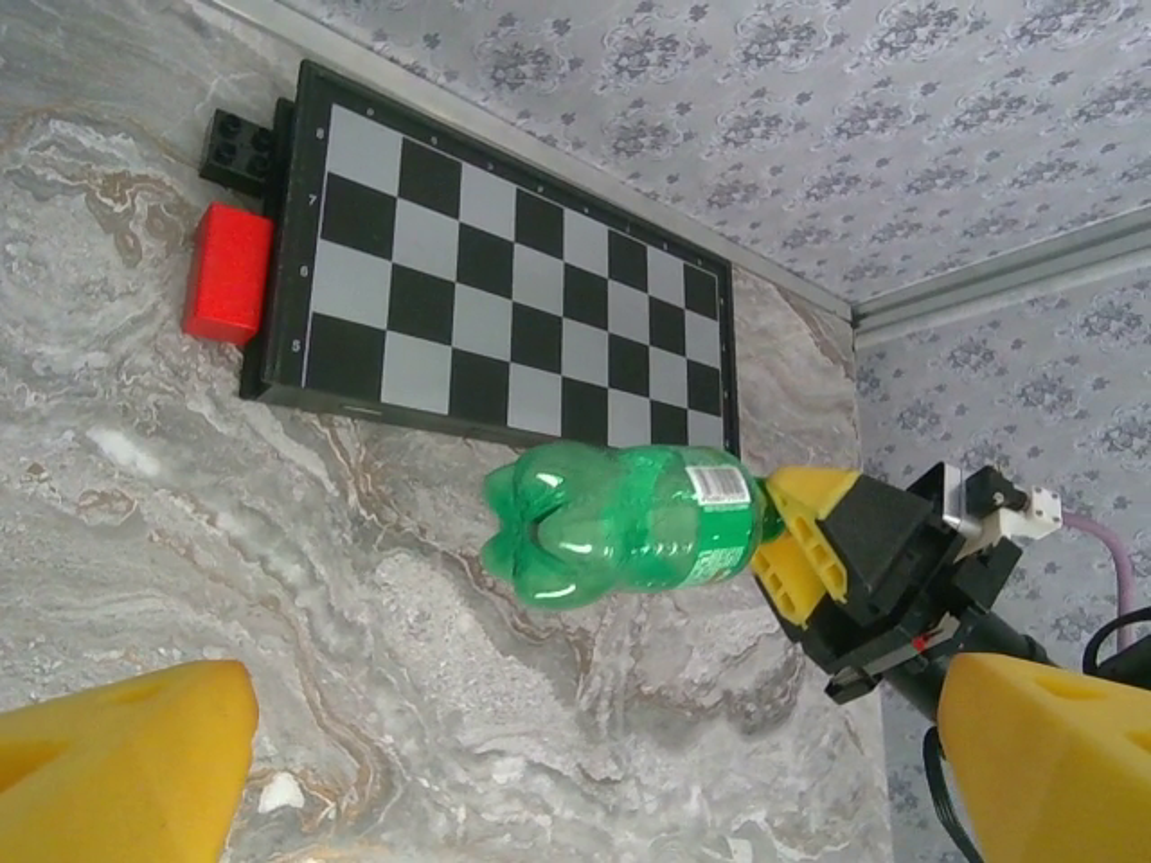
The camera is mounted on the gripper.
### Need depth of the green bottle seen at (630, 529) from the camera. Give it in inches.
10.0 inches

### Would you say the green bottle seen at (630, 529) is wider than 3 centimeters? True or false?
True

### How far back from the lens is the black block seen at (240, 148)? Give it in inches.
14.3 inches

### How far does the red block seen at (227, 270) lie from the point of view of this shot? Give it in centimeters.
33.6 centimeters

